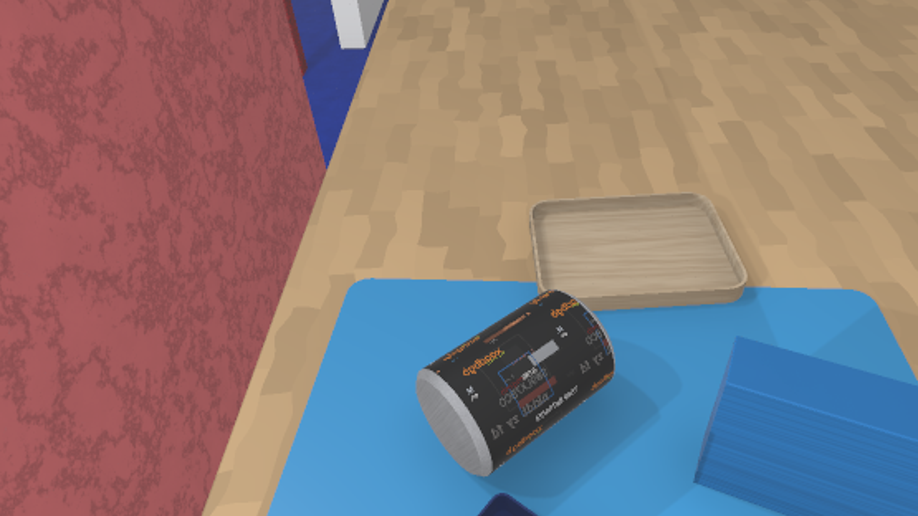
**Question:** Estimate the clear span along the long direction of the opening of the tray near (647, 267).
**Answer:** 16.1 centimetres.

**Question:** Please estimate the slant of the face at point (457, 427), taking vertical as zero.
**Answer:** 1 degree.

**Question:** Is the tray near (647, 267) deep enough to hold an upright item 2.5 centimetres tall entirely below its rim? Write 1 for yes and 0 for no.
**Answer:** 0

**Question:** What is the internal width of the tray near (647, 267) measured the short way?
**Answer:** 12.3 centimetres.

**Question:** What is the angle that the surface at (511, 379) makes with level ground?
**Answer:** 29 degrees.

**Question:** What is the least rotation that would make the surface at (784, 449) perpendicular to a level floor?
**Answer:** 0 degrees.

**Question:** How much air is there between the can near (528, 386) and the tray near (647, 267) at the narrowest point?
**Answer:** 3.5 centimetres.

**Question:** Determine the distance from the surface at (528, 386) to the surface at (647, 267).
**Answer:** 20.5 centimetres.

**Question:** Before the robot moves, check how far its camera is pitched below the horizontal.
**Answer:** 41 degrees.

